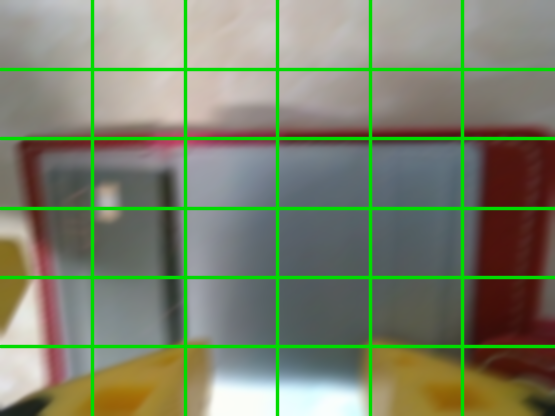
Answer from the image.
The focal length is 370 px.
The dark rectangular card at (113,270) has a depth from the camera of 12.2 cm.
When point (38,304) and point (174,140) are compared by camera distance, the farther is point (38,304).
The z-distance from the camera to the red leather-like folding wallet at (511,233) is 7.7 cm.
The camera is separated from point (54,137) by 13.3 cm.
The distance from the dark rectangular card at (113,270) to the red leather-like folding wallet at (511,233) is 11.3 cm.
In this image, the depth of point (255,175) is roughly 9.7 cm.
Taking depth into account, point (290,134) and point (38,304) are 13.2 cm apart.
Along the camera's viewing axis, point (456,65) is 7.9 cm out.
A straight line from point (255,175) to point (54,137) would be 8.4 cm long.
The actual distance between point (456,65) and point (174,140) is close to 7.4 cm.
